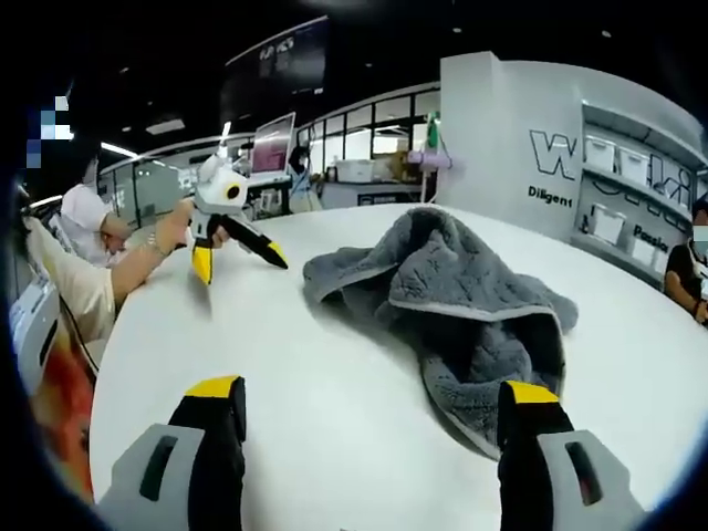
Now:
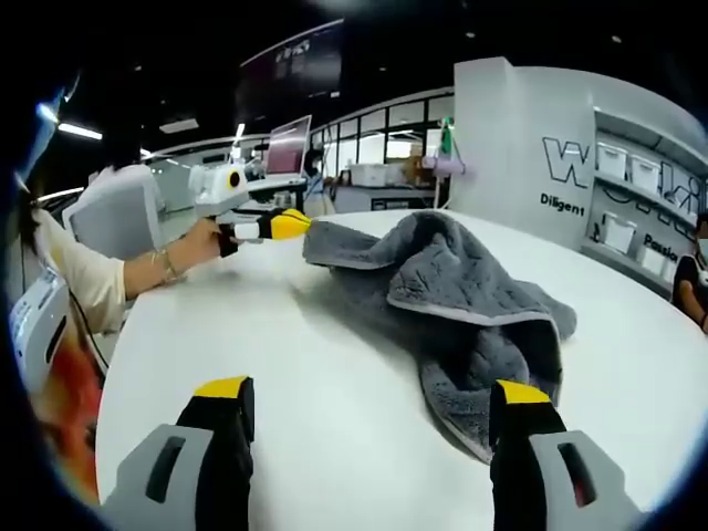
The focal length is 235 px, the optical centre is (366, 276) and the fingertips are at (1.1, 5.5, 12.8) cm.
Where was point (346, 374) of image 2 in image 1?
[342, 370]
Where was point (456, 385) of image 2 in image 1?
[459, 379]
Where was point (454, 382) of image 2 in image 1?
[456, 375]
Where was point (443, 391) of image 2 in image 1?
[446, 383]
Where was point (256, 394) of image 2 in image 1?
[247, 394]
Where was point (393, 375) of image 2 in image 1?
[394, 371]
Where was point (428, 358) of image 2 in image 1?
[430, 353]
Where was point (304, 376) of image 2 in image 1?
[298, 373]
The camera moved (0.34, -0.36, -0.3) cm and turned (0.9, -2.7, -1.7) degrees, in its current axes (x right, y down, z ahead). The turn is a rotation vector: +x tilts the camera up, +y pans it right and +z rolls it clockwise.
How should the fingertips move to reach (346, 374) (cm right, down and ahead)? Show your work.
Match in image 1: (342, 370)
Lens distortion: small
With the camera's turn undone = (342, 370) rotated by (-0.9, 2.7, 1.7) degrees = (350, 373)
Shift in x = 350 - 346 = 4 px, too small to triangulate
Depth by eye: about 18.4 cm
Right of the camera: about -1.6 cm
Down from the camera: about 8.2 cm
Offset = (right, down, depth) - fingertips = (-1.6, 8.2, 18.4) - (1.1, 5.5, 12.8) = (-2.7, 2.7, 5.6) cm
Between the fingers? no
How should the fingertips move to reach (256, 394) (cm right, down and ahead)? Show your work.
Match in image 1: (247, 394)
Lens distortion: too large to triangulate
Depth by eye: about 15.5 cm
Right of the camera: about -8.8 cm
Down from the camera: about 9.4 cm
Offset = (right, down, depth) - fingertips = (-8.8, 9.4, 15.5) - (1.1, 5.5, 12.8) = (-9.9, 3.9, 2.7) cm
Between the fingers? no
